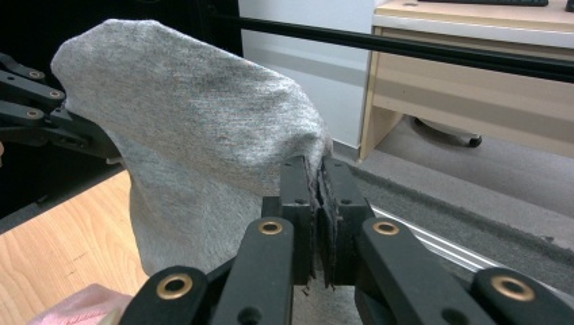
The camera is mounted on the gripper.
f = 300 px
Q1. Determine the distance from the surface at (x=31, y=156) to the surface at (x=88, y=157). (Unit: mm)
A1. approx. 216 mm

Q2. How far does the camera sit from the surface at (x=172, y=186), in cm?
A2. approx. 17.6 cm

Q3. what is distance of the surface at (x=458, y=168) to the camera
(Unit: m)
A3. approx. 1.458 m

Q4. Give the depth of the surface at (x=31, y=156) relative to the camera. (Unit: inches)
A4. approx. 49.1 in

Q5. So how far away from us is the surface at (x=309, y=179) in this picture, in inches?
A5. approx. 4.1 in

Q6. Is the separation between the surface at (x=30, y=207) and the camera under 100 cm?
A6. no

